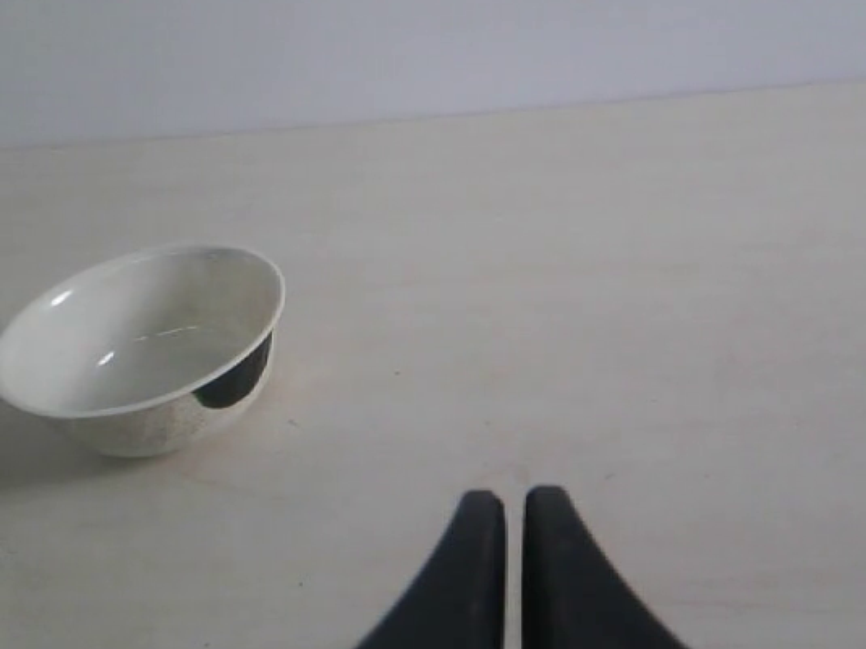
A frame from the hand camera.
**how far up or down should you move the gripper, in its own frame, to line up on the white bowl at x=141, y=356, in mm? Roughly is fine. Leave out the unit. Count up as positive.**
-82

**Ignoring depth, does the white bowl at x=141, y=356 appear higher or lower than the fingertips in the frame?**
higher

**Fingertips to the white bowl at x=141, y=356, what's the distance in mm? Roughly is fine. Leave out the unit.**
346

